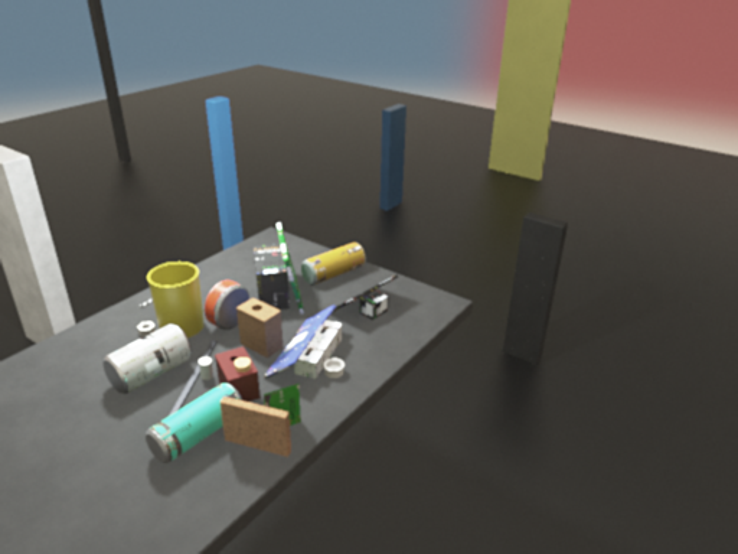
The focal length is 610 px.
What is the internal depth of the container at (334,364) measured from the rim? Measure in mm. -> 12 millimetres
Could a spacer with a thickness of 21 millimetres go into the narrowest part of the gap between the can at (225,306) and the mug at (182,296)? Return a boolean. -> false
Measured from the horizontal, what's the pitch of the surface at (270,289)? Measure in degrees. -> 90 degrees
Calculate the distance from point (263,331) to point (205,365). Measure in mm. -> 108 millimetres
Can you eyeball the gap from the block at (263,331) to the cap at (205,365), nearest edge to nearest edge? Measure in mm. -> 84 millimetres
